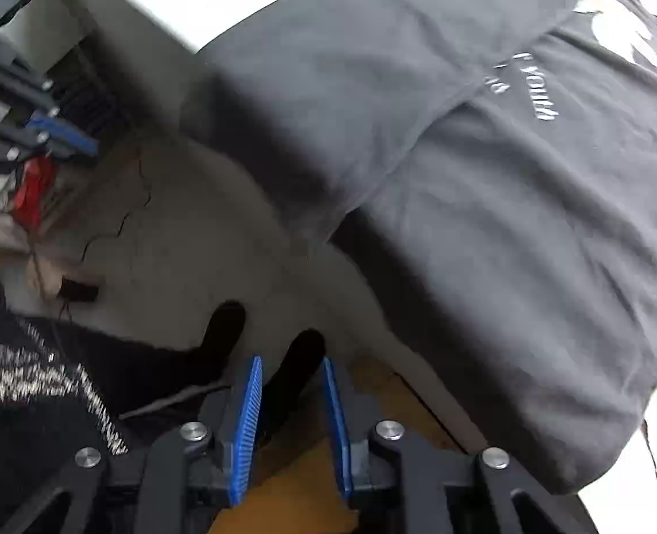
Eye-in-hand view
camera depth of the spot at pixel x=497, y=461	6.5 cm
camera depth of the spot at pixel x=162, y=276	96.4 cm
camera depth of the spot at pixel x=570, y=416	15.4 cm
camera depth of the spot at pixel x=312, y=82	16.6 cm
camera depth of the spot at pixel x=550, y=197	17.0 cm
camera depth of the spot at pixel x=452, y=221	15.9 cm
